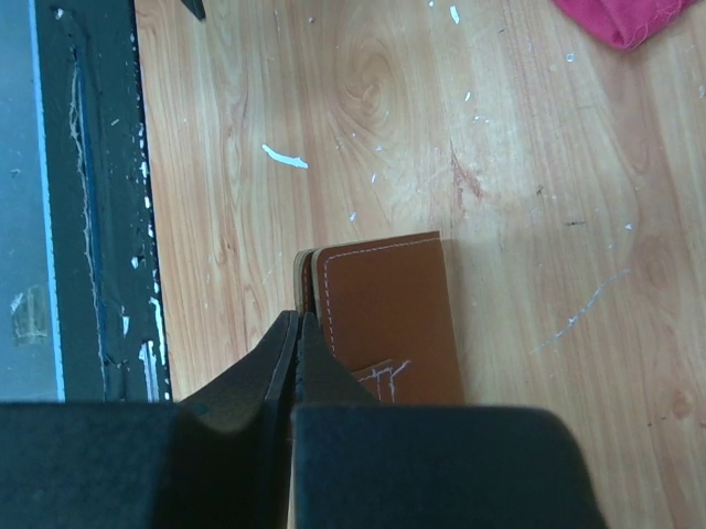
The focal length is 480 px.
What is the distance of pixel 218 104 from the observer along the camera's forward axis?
279 millimetres

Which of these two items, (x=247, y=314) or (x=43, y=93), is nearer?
(x=247, y=314)

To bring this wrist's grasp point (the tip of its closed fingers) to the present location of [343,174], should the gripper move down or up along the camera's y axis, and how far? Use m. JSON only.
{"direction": "up", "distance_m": 0.063}

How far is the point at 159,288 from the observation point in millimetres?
304

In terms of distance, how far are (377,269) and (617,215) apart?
92mm

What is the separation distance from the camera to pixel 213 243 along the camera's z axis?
0.914 feet

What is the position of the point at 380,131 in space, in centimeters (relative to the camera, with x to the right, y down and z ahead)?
(1.3, -6.3, 22.7)

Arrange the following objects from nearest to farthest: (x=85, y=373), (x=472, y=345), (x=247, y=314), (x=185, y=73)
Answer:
(x=472, y=345) → (x=247, y=314) → (x=185, y=73) → (x=85, y=373)

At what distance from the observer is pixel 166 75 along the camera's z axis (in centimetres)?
30.3

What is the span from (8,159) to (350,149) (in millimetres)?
350

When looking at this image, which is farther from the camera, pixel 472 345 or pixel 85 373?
pixel 85 373

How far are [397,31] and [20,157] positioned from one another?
1.148 ft

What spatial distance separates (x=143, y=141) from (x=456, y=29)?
0.216 metres

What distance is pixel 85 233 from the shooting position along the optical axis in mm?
334

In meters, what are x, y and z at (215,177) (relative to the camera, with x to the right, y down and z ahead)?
(-0.082, -0.052, 0.279)

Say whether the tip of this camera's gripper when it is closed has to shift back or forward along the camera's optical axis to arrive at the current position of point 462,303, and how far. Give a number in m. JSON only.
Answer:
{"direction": "forward", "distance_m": 0.059}

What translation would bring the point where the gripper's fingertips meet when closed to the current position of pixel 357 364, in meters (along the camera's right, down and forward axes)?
(0.019, 0.014, 0.007)

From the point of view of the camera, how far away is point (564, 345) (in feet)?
0.618

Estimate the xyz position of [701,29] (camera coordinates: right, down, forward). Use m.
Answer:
(0.119, -0.080, 0.170)

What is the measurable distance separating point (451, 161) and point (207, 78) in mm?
166

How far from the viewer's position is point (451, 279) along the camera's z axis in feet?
0.688

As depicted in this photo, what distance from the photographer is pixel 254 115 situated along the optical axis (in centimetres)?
26.5

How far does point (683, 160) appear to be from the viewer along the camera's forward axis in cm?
17.2

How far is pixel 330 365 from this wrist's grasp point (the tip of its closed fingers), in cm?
5.0

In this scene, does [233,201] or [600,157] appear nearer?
[600,157]

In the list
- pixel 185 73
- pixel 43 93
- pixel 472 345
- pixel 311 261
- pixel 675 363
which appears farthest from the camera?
pixel 43 93

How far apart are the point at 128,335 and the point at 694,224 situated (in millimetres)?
315
